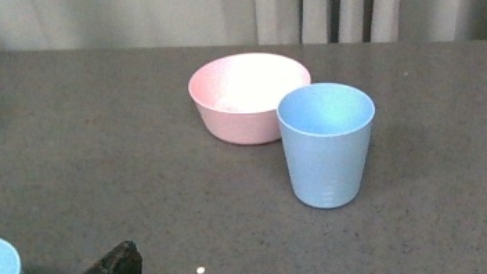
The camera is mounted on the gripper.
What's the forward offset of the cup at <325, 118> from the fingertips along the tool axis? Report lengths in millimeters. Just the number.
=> 335
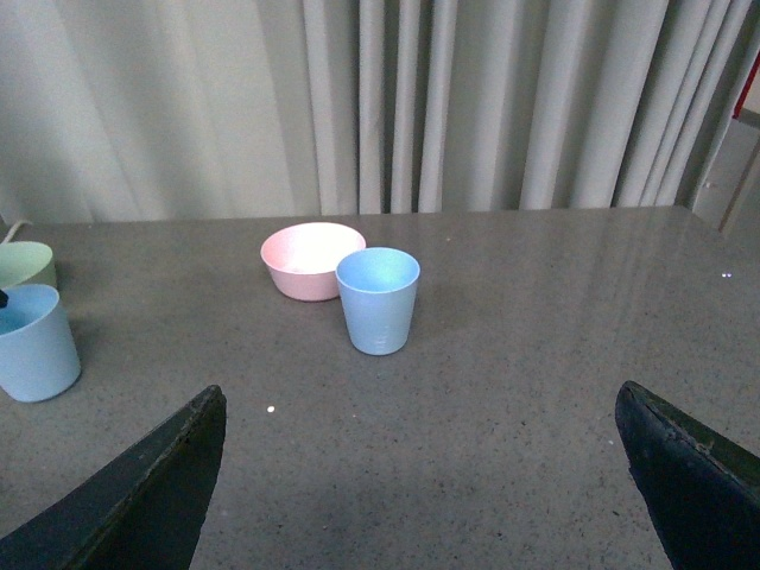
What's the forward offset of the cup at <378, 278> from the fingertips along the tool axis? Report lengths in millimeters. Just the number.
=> 336
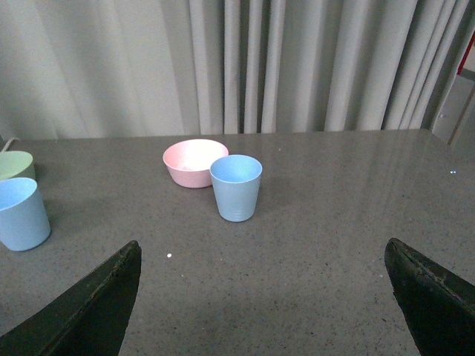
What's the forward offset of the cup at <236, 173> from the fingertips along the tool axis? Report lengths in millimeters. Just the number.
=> 337
